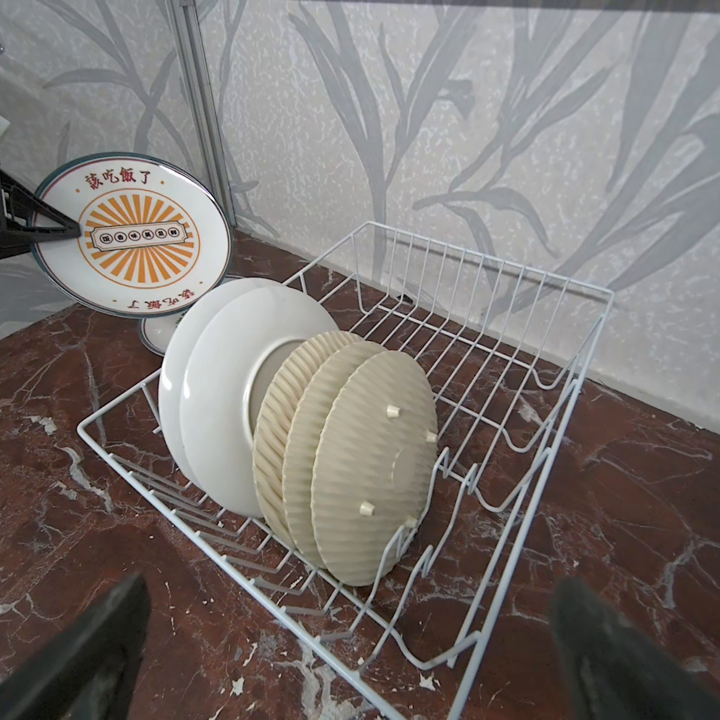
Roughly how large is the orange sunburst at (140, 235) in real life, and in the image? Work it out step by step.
True size ≈ 11.0 cm
Opposite edges: (140, 190), (140, 287)
Apparent size = 287 - 190 = 97 px
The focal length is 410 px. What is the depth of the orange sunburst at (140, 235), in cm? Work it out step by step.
Depth = focal length · true size / apparent size = 410 · 11.0 / 97 = 46.5 cm
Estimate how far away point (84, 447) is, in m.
0.468
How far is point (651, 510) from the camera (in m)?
0.399
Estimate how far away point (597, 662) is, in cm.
7.7
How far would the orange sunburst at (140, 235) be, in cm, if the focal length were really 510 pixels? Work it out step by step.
Depth = focal length · true size / apparent size = 510 · 11.0 / 97 = 57.8 cm
